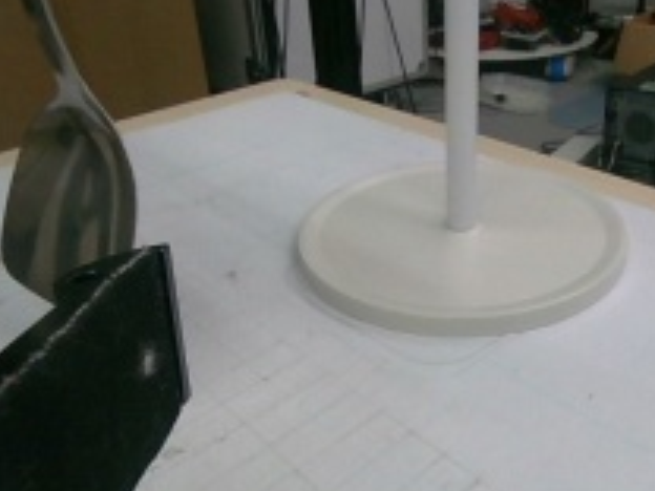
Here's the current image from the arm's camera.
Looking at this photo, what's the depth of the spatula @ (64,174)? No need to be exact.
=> 28cm
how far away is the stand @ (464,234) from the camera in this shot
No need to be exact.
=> 42cm
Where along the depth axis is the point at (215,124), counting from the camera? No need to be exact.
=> 69cm
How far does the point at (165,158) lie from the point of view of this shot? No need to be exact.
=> 62cm
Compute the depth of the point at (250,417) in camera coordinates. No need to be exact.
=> 32cm
